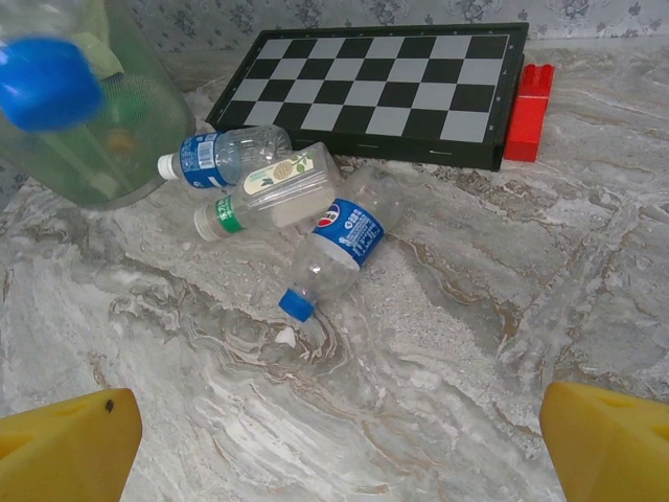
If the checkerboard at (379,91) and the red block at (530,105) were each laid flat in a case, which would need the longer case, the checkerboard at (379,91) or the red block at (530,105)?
the checkerboard
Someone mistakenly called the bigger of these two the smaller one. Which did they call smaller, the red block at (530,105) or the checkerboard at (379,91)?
the checkerboard
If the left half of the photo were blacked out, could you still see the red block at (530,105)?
yes
